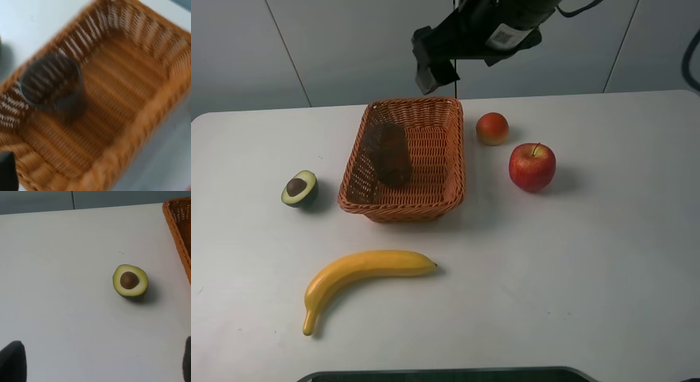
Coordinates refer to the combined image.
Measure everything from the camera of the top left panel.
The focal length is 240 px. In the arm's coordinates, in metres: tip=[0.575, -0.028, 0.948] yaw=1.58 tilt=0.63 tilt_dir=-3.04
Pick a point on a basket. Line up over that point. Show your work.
Basket: at (160, 100)
Where the gripper would land: (113, 155)
Error right in the image: about 0.064 m
Error up in the image: about 0.071 m
Image right, in the arm's axes = (cos(yaw), sin(yaw)) = (cos(1.58), sin(1.58)) = (-0.009, 1.000)
Image up, in the arm's axes = (-sin(yaw), cos(yaw)) = (-1.000, -0.009)
Move = error right * image right + error up * image up = 0.064 * (-0.009, 1.000) + 0.071 * (-1.000, -0.009) = (-0.072, 0.063) m
Goal = tip + move = (0.575, -0.028) + (-0.072, 0.063) = (0.503, 0.035) m
Length of the move = sqrt((-0.072)^2 + 0.063^2) = 0.096 m
Lined up before the move (within 0.02 m)? 0.096 >= 0.02, so no
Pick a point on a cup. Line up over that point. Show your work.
Cup: at (51, 81)
Where the gripper would land: (113, 155)
Error right in the image: about -0.093 m
Error up in the image: about 0.111 m
Image right, in the arm's axes = (cos(yaw), sin(yaw)) = (cos(1.58), sin(1.58)) = (-0.009, 1.000)
Image up, in the arm's axes = (-sin(yaw), cos(yaw)) = (-1.000, -0.009)
Move = error right * image right + error up * image up = -0.093 * (-0.009, 1.000) + 0.111 * (-1.000, -0.009) = (-0.110, -0.094) m
Goal = tip + move = (0.575, -0.028) + (-0.110, -0.094) = (0.465, -0.122) m
Length of the move = sqrt((-0.110)^2 + (-0.094)^2) = 0.145 m
Lined up before the move (within 0.02 m)? 0.145 >= 0.02, so no
